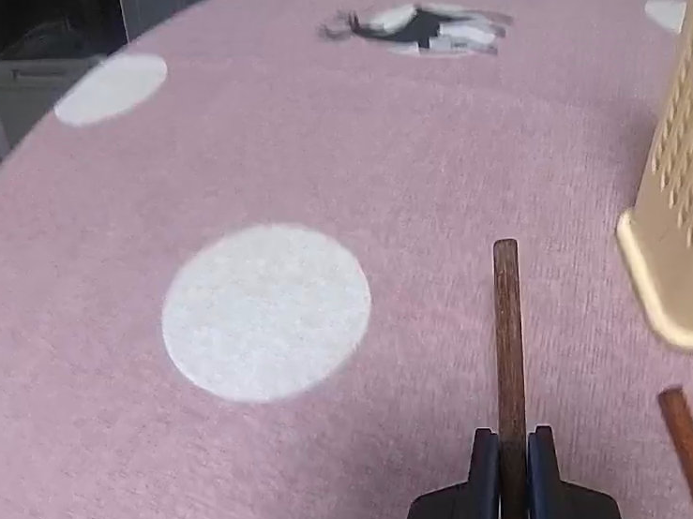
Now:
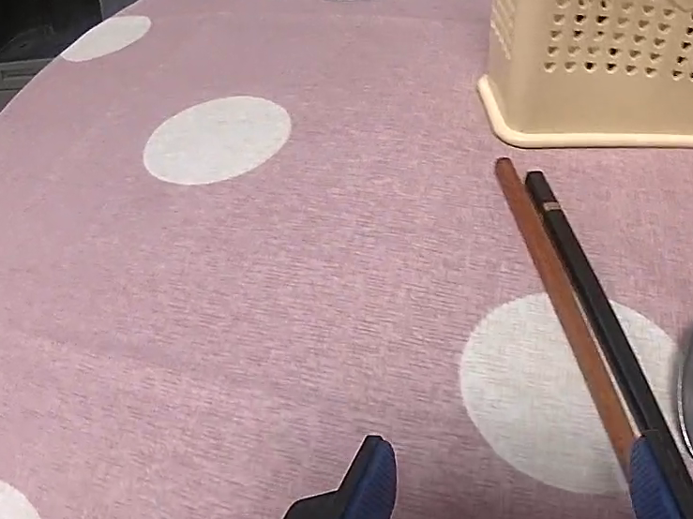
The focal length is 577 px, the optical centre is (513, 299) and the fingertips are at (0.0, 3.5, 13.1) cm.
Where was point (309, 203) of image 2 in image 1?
[415, 458]
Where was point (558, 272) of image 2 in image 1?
out of view
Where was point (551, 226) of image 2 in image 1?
out of view
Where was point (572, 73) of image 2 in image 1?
out of view
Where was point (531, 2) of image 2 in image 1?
out of view
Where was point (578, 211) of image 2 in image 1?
out of view
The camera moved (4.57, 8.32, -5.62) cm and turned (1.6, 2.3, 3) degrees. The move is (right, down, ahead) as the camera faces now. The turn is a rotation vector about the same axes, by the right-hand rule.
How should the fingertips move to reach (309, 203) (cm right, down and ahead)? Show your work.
In image 1: (415, 458)
Lens distortion: small
Corrected for the turn = (415, 458) rotated by (-1.6, -2.3, -3) degrees = (399, 482)
Parallax in y = 482 - 203 = 279 px
Pixels from centre = 482 - 299 = 183 px
Depth = (focal length × move down - pixels from centre × move ahead) / parallax = (577 × 8.32 - 183 × (-5.62)) / 279 = (4800.64 - (-1028.46)) / 279 = 5829.1 / 279 = 20.9 cm
Right of the camera ≈ -7.8 cm
Down from the camera ≈ -3.7 cm
Offset = (right, down, depth) - fingertips = (-7.8, -3.7, 20.9) - (0.0, 3.5, 13.1) = (-7.8, -7.2, 7.8) cm
If I closed now, would that point be between the fingertips? no
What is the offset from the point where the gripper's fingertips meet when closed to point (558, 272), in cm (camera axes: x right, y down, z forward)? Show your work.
In image 1: out of view, so can't triangulate
Depth by eye ≈ 18.6 cm
Right of the camera = (x - centre x) × depth / focal length = (558 - 513) × 18.6 / 577 = 1.5 cm
Down from the camera = (y - centre y) × depth / focal length = (272 - 299) × 18.6 / 577 = -0.9 cm
Offset = (right, down, depth) - fingertips = (1.5, -0.9, 18.6) - (0.0, 3.5, 13.1) = (1.5, -4.4, 5.5) cm
If I closed now, would that point be between the fingertips? no
